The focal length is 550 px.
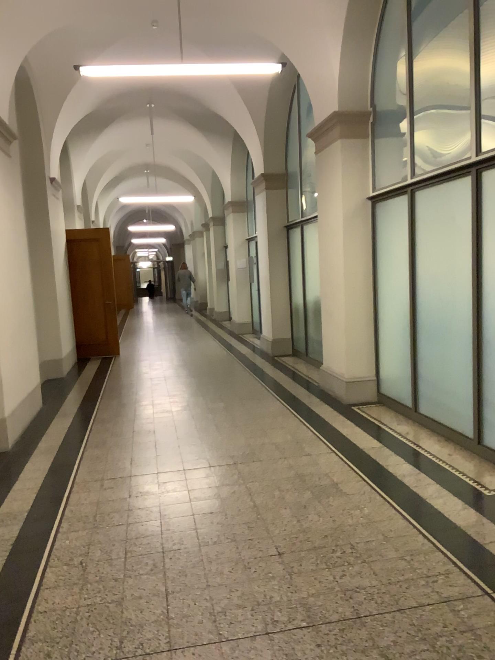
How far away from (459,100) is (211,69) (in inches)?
72.1

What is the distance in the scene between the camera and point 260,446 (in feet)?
15.1

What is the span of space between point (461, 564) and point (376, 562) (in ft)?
1.33

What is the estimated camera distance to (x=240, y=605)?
2471 millimetres

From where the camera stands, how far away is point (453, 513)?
10.6 ft

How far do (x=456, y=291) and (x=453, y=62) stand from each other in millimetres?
1706

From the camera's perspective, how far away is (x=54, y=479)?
403cm

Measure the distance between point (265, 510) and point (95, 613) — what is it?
4.08 feet

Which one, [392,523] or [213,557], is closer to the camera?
[213,557]

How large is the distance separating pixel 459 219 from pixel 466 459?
1.82m

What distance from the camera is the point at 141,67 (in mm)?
3986

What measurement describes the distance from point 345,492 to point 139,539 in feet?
4.46

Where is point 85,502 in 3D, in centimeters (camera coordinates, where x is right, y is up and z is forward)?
(-108, -115, 363)

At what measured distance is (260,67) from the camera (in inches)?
165

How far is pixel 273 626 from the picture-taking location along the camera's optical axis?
7.60 feet

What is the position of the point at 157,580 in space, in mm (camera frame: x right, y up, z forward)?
(-448, -1238, 2701)

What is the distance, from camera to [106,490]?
3812 mm

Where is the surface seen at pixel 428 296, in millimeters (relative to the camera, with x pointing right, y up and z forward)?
(1575, 277, 4828)

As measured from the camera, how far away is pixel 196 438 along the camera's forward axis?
15.9 feet
